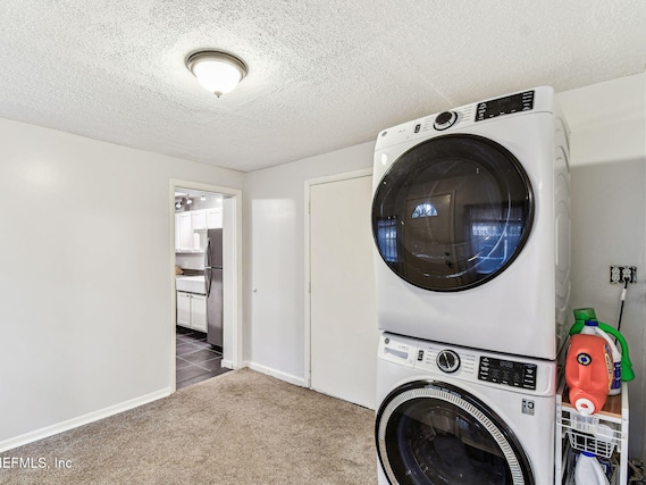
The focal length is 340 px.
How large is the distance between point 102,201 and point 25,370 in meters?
1.39

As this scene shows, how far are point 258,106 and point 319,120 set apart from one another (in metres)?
0.48

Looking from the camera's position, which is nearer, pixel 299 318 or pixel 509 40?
pixel 509 40

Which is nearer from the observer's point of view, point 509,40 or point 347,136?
point 509,40

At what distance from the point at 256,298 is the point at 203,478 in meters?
2.03

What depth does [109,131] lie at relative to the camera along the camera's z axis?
8.48ft

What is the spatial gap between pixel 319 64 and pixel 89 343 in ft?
9.07

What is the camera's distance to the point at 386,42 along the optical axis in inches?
61.8

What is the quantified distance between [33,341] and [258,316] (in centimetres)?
201

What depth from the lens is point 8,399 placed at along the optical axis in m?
2.31

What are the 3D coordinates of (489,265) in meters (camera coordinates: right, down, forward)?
(0.65, 0.09, 1.34)

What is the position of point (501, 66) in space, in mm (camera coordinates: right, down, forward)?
(924, -916, 1796)

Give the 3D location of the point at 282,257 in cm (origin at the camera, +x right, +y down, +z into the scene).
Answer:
(-45, 16, 365)

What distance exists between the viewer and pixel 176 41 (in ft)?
4.94

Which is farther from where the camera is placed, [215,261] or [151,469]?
[215,261]

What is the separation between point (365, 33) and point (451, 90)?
0.80 meters

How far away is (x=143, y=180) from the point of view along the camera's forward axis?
3084mm

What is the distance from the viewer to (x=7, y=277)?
231 cm

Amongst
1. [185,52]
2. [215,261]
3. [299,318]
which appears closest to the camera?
[185,52]

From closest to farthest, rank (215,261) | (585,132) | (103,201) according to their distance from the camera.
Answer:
(585,132) → (103,201) → (215,261)

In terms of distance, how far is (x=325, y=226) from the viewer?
328 cm

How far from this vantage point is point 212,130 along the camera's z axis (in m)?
2.63

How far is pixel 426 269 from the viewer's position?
1.49 m
